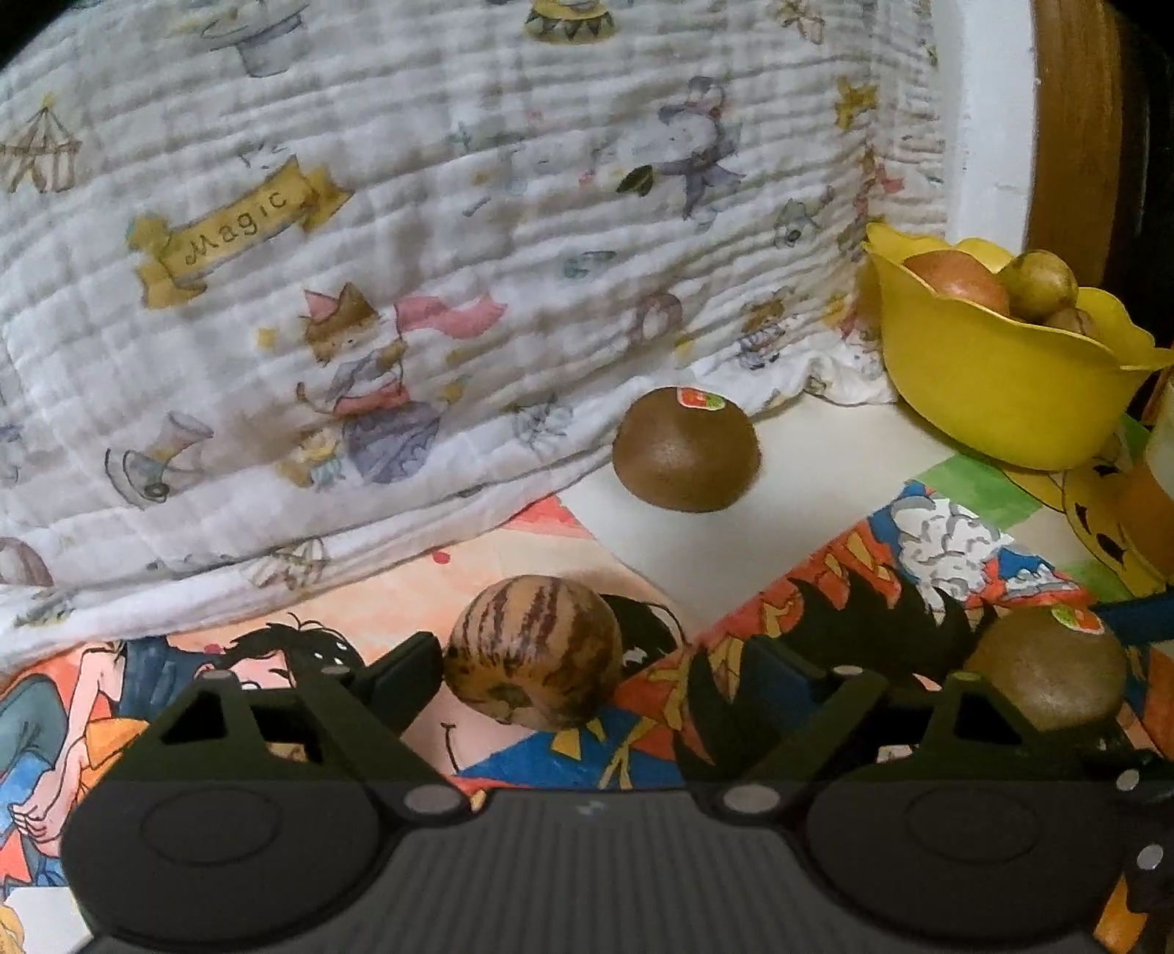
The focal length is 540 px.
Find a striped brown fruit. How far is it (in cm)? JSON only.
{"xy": [536, 650], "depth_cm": 14.1}
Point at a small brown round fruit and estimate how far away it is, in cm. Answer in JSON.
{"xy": [687, 452], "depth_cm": 22.3}
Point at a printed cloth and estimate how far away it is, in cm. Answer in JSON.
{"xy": [348, 279], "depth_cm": 15.1}
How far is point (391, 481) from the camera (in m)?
0.196
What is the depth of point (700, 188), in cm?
20.8
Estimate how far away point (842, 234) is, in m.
0.270
